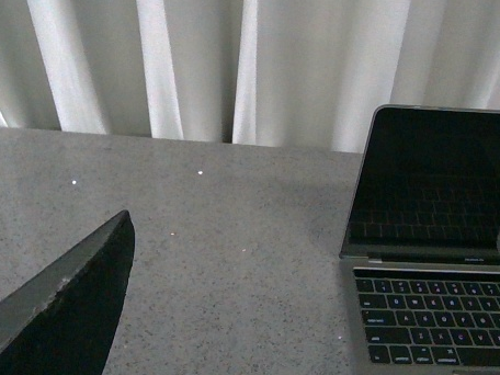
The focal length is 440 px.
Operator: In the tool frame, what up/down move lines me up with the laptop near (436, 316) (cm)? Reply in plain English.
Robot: The TCP, moving up or down in the gripper frame to center on the laptop near (436, 316), needs to go 29.5 cm down.
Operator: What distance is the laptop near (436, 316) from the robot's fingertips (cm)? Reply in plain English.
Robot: Measured from the fingertips, the laptop near (436, 316) is 38.9 cm away.
